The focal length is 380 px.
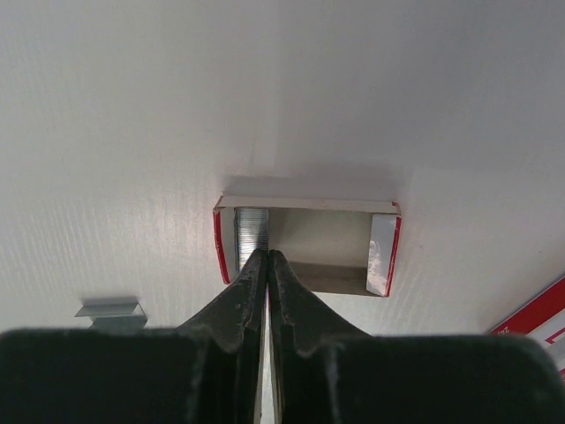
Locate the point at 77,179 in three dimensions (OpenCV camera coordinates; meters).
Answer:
(-0.087, -0.014, 0.157)

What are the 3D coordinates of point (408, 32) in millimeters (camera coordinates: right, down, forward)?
(37, -53, 112)

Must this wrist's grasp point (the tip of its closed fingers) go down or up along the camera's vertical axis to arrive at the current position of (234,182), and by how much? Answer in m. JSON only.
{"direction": "up", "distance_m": 0.029}

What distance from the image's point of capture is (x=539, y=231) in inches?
5.37

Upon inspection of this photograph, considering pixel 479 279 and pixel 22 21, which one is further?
pixel 479 279

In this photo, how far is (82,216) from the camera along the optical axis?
167 millimetres

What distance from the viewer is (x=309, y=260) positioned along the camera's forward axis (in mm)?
158

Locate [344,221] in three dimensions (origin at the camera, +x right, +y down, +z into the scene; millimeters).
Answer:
(24, 4, 146)

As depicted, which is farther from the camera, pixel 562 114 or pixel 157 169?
pixel 157 169

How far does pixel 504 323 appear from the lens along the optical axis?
15.6 centimetres

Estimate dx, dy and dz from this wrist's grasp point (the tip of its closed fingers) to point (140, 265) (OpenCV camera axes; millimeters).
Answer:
(-60, 8, 26)

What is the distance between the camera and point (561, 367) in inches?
5.93

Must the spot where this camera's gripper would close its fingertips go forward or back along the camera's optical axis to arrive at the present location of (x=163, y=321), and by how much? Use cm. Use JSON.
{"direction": "forward", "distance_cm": 4.4}

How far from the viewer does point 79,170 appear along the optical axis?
155mm

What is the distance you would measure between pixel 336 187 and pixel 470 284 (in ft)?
0.222

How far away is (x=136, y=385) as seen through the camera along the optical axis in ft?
0.101

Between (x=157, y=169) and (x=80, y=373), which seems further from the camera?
(x=157, y=169)

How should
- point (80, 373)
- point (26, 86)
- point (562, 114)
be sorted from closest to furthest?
point (80, 373) < point (562, 114) < point (26, 86)

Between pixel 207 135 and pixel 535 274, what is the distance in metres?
0.134

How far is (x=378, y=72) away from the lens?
11.9 centimetres

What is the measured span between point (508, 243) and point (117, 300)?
0.178 metres

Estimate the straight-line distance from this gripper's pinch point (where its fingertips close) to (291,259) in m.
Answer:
0.014

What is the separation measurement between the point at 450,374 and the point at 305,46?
4.26 inches

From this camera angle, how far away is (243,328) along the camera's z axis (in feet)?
0.246

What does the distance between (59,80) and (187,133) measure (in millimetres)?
51

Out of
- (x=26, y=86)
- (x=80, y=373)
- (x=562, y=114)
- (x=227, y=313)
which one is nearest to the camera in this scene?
(x=80, y=373)
